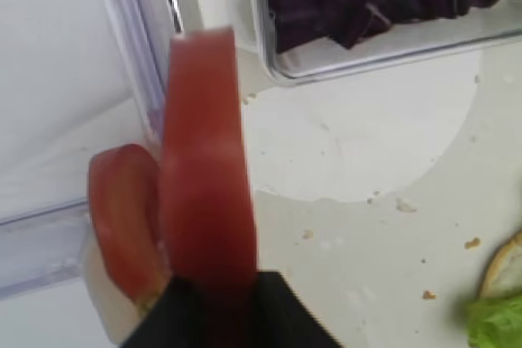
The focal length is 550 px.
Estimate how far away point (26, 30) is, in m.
0.203
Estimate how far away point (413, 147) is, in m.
0.232
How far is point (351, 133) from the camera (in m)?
0.227
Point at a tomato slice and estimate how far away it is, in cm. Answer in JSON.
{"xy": [125, 171], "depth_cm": 17.4}
